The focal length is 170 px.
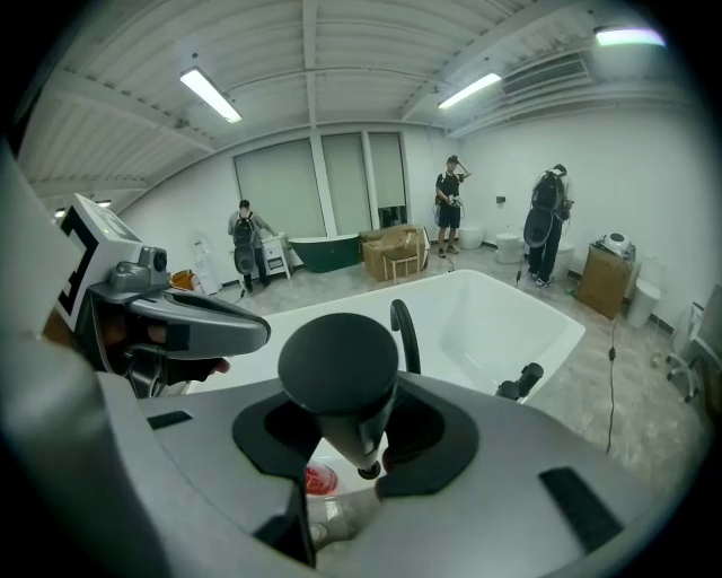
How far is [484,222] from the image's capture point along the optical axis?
3153 millimetres

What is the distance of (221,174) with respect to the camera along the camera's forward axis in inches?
98.44

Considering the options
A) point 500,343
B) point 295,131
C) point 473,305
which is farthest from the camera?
point 295,131

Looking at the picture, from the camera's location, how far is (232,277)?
3.296m

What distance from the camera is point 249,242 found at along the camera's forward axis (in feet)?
8.191

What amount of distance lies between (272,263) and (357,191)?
87.21 inches

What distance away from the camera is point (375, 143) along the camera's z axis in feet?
9.522

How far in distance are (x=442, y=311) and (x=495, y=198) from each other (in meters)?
3.371

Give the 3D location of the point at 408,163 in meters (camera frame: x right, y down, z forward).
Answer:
(1.017, -2.579, 3.086)

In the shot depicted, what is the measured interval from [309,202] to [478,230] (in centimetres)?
353.2

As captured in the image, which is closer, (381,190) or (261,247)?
(261,247)

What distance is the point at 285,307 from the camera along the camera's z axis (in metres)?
2.244

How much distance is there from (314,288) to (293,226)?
160.7 centimetres

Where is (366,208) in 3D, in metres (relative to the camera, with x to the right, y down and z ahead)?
(0.111, -1.635, 3.444)

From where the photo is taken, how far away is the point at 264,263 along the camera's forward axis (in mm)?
2854

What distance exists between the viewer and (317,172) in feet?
9.617

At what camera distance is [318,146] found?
271.9 centimetres

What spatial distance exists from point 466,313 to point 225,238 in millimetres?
4233

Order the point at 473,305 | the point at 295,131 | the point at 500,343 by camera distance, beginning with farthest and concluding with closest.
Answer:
1. the point at 295,131
2. the point at 473,305
3. the point at 500,343

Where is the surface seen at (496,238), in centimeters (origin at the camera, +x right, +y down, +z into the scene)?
(225.3, -76.7, 233.3)

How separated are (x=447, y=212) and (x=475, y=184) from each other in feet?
4.493

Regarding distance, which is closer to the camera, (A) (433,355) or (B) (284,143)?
(A) (433,355)
